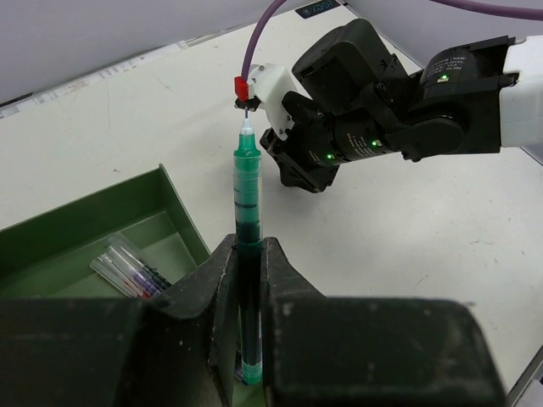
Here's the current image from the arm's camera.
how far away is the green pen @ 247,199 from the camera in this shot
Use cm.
11.5
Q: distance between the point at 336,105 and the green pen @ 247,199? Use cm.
20.9
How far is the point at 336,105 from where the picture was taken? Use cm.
29.2
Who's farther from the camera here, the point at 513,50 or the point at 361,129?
point at 361,129
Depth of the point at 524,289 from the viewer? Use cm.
46.2
